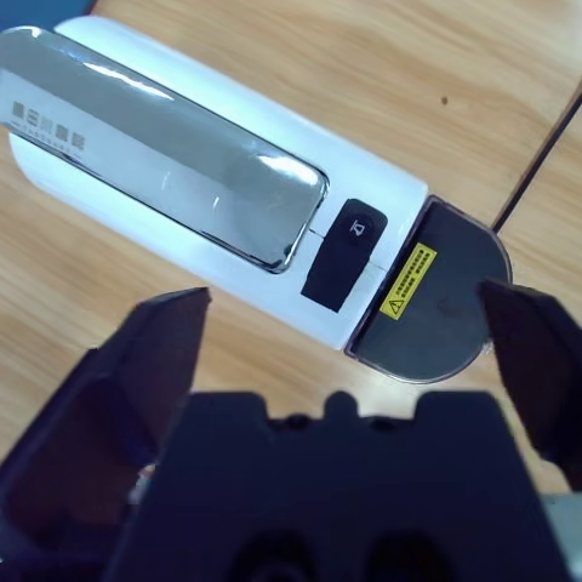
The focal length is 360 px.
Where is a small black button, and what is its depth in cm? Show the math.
Position in the image: (358, 227)
Endpoints: (320, 302), (368, 206)
Apparent span = sqrt((368 - 320)^2 + (302 - 206)^2) = 107 px
Actual span: about 4.7 cm
Distance from the camera = focal length * actual span / apparent span = 360 * 4.7 / 107 = 15.8 cm
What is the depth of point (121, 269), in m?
0.392
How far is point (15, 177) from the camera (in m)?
0.390
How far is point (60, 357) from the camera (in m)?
0.406
